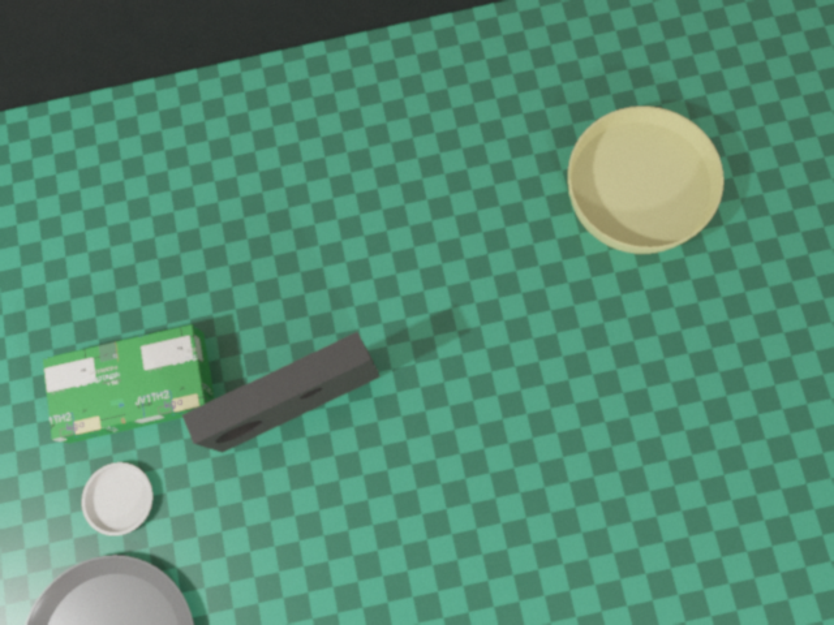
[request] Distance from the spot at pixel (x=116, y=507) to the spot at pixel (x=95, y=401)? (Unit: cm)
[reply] 8.4
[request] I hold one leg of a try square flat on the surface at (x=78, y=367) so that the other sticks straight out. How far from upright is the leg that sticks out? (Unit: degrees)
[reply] 0
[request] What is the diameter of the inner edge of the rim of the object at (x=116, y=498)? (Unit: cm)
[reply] 5.0
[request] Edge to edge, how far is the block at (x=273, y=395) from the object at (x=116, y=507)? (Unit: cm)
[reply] 5.8
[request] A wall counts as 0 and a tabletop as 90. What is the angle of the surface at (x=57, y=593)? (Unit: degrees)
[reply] 58
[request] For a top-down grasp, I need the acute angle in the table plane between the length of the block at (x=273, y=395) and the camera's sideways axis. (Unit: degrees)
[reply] 25
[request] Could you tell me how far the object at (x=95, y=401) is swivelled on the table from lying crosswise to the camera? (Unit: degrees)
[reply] 12
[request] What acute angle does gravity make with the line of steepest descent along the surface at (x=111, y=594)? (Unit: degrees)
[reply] 90
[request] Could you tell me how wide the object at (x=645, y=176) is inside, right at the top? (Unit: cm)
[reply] 11.8
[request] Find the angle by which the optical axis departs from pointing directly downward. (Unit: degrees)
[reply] 14
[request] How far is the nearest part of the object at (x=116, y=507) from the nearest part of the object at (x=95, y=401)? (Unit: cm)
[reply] 2.5
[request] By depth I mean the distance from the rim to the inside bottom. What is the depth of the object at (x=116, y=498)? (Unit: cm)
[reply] 0.7
